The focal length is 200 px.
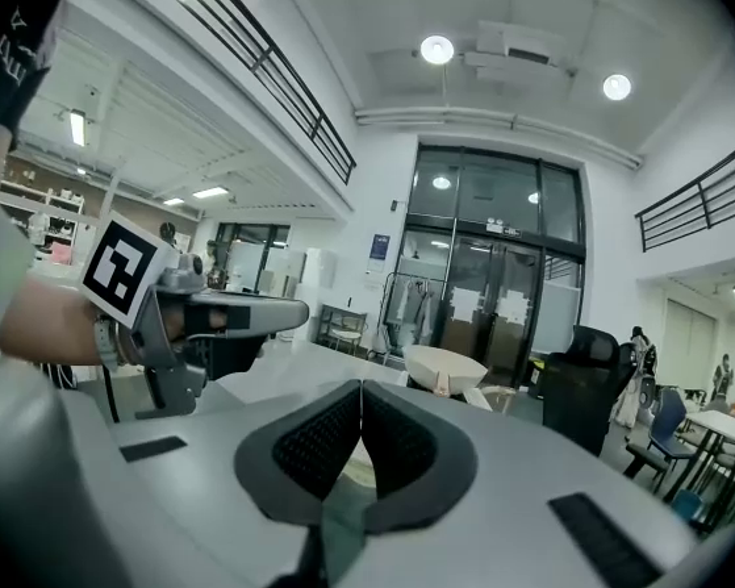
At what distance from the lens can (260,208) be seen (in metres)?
4.342

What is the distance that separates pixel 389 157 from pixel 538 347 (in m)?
4.509

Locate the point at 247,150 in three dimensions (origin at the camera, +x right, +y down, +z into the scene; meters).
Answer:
(-1.628, -1.945, 2.088)

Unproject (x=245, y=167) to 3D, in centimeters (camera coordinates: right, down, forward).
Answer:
(-167.7, -172.4, 217.7)

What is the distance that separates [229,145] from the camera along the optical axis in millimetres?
1982

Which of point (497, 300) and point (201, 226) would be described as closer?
point (497, 300)

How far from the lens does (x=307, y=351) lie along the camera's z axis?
3.382 ft

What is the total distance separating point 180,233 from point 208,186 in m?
3.295

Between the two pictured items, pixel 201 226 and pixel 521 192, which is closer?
pixel 521 192

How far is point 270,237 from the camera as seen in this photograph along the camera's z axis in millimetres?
4632

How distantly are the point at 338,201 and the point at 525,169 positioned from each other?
150.43 inches

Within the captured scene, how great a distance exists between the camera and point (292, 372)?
0.723 m

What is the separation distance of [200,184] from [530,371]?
6925 millimetres

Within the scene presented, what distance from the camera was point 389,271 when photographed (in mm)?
3331

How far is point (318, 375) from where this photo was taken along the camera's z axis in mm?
771

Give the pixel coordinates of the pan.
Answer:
[442,367]

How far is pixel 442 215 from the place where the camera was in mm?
3441
